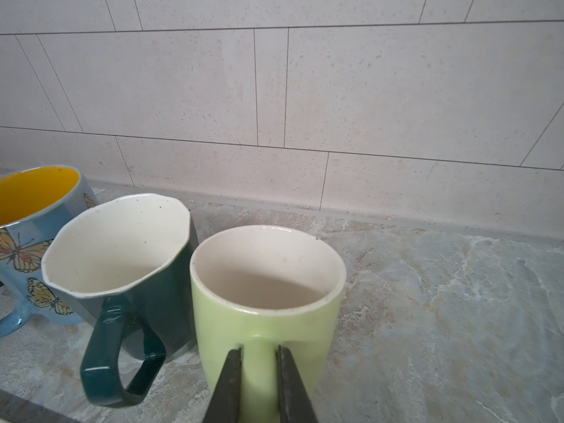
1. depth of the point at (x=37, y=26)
roughly 11.5 inches
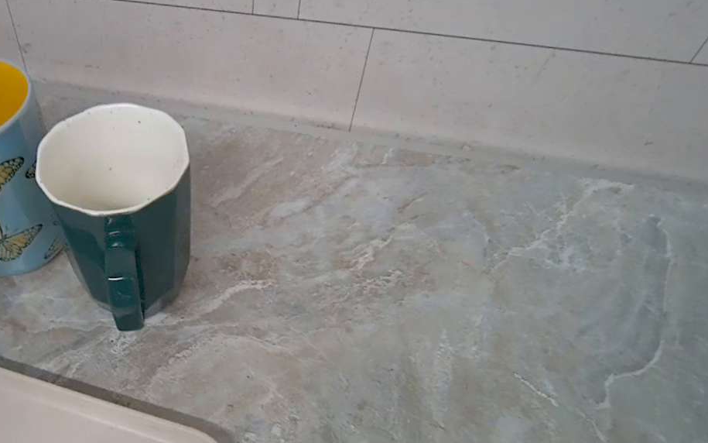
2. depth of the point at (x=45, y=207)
roughly 12.1 inches
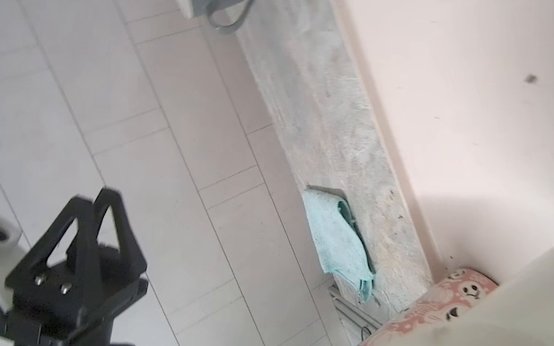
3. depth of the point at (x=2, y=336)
roughly 12.8 inches
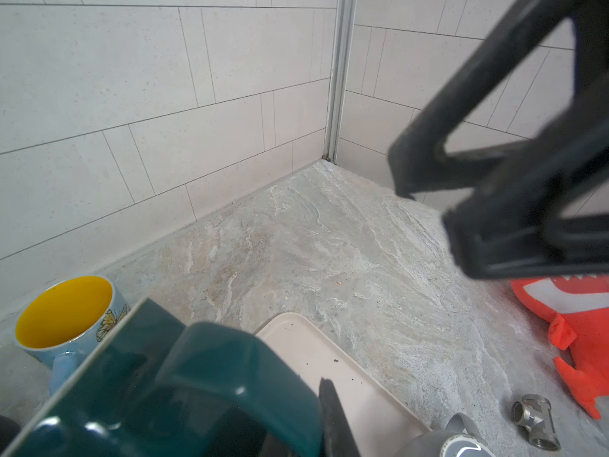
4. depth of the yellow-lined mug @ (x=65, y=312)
roughly 11.1 inches
